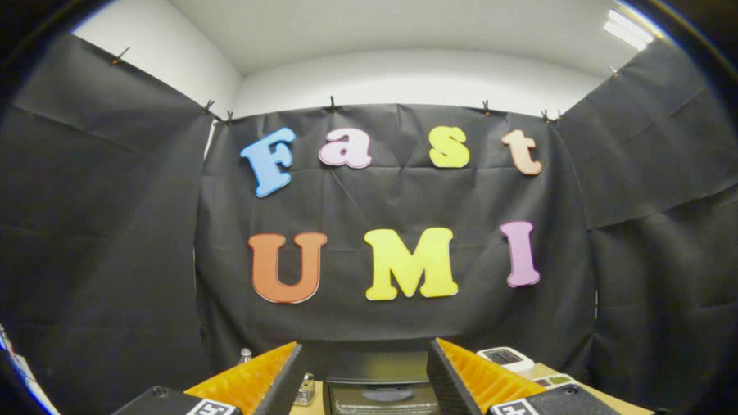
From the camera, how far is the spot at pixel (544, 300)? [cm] 89.6 cm.
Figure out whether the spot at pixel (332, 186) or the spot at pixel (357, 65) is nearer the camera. Closer: the spot at pixel (332, 186)
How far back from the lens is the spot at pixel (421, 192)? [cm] Maybe 111.4 cm.
